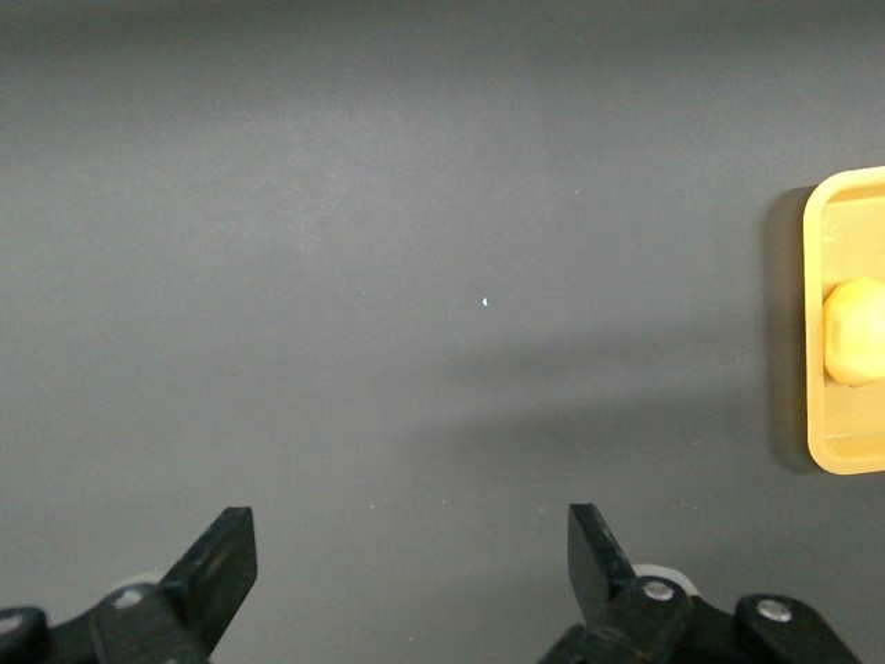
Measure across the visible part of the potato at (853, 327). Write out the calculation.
Physical size ≈ 9.1 cm
Edge pixels: (853, 278), (853, 386)
Size in pixels = 386 - 278 = 108 px
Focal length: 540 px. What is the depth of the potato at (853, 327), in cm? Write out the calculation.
Depth = focal length × physical size / size in pixels = 540 × 9.1 / 108 = 45.5 cm
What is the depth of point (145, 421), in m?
0.49
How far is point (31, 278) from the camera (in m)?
0.47
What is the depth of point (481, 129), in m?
0.45
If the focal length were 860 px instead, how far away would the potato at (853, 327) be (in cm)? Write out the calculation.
Depth = focal length × physical size / size in pixels = 860 × 9.1 / 108 = 72.5 cm
